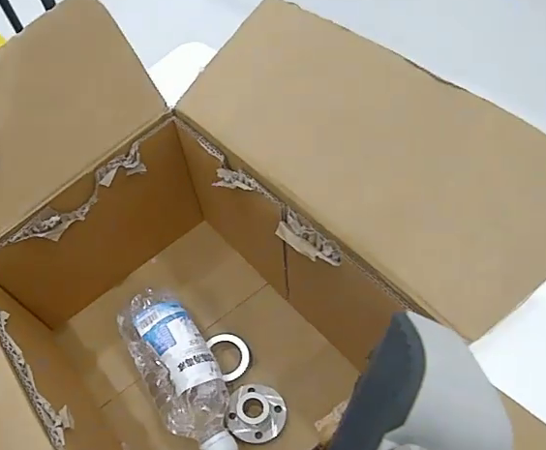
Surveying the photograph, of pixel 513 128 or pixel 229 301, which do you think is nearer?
pixel 513 128

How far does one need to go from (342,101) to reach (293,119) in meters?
0.037

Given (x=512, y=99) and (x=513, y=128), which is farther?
(x=512, y=99)

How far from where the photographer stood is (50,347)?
0.422 metres

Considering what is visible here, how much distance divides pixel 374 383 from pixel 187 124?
0.368 metres

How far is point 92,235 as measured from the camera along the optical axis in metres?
0.446

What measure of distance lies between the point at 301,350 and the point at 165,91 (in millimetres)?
424

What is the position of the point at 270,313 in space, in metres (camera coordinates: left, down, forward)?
(0.002, 0.094, 0.481)

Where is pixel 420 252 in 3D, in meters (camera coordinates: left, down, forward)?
(-0.092, 0.021, 0.324)

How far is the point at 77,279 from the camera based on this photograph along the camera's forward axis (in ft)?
1.539

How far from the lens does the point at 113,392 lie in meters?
0.443

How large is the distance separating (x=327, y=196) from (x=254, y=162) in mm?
68

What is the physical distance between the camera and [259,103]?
0.409 metres

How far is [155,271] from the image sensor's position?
518mm

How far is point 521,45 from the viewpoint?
1.620 meters

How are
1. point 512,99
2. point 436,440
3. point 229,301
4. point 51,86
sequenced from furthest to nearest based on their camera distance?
point 512,99
point 229,301
point 51,86
point 436,440

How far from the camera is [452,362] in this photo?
0.090 metres
